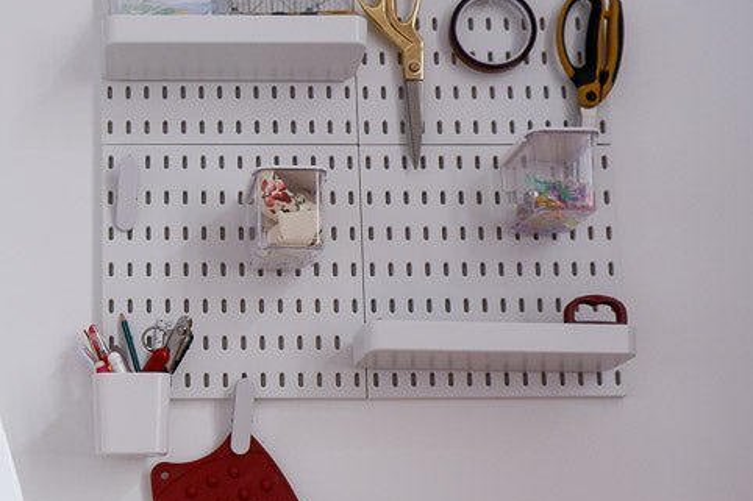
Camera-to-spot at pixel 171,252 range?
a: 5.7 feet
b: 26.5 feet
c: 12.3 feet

a

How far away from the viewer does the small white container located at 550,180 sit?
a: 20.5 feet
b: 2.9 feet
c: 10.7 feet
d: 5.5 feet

d

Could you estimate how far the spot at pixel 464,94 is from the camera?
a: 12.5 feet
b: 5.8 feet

b

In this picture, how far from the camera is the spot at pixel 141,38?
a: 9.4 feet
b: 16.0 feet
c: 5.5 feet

c

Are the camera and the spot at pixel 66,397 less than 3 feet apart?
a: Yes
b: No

b

